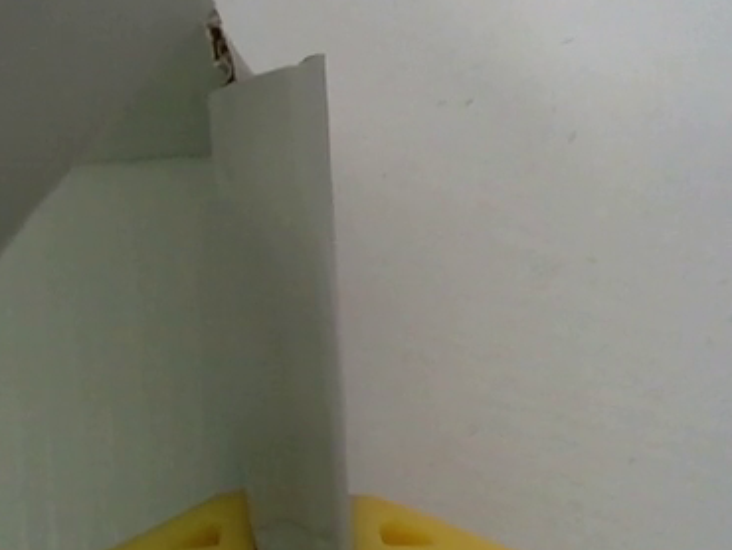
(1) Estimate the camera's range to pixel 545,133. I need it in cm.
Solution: 11.3cm, roughly.
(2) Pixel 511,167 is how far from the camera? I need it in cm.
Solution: 11.3cm.
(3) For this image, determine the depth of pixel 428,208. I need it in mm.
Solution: Roughly 112mm from the viewpoint.
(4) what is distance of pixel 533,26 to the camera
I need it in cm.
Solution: Around 11.3cm.
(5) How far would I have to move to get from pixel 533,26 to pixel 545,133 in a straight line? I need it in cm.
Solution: That's roughly 1.6cm.
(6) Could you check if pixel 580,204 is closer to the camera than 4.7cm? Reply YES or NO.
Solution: NO
